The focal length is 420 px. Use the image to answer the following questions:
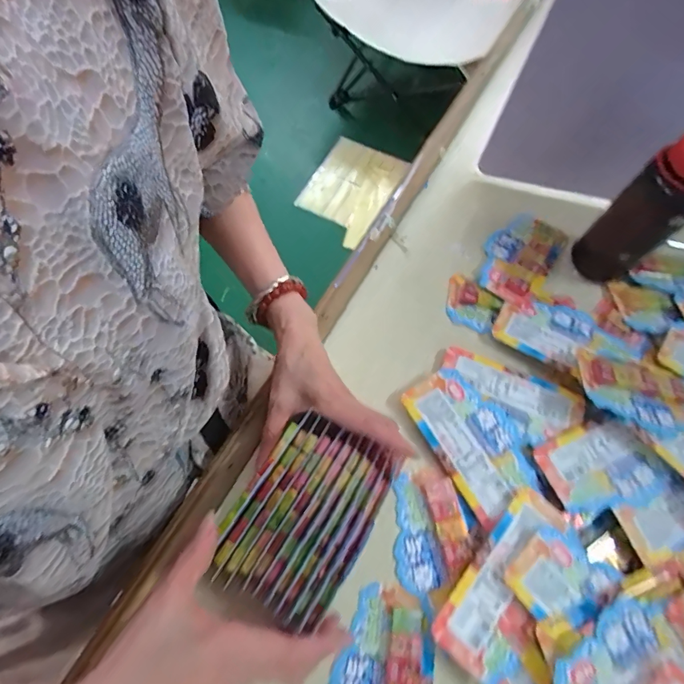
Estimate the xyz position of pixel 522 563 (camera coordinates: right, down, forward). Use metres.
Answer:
(0.147, 0.180, 0.343)

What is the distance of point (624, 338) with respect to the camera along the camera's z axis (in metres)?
0.450

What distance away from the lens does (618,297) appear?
0.473 m

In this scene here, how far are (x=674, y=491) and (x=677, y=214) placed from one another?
0.825 ft

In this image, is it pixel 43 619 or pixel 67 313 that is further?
pixel 43 619

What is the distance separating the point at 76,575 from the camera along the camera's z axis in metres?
0.262

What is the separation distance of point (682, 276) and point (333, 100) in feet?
4.644

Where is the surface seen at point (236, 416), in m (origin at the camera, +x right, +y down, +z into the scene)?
(-0.105, 0.074, 0.417)

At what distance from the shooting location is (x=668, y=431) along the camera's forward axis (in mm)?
389

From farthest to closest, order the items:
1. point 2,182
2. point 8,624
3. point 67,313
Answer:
point 8,624, point 67,313, point 2,182

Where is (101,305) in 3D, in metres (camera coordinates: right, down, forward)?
(-0.110, -0.017, 0.194)

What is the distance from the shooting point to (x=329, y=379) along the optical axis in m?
0.363

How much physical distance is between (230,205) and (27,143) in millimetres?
240

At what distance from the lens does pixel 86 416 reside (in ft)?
0.692

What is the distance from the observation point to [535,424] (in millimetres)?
407

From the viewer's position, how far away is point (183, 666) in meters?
0.247

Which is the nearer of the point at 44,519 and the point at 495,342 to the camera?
the point at 44,519

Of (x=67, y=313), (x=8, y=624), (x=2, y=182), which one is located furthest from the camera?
(x=8, y=624)

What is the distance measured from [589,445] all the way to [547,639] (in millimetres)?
168

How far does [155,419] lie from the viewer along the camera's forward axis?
0.279 m

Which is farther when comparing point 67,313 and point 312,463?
point 312,463

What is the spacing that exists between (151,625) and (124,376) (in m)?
0.153

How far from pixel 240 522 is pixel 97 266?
23.3 centimetres
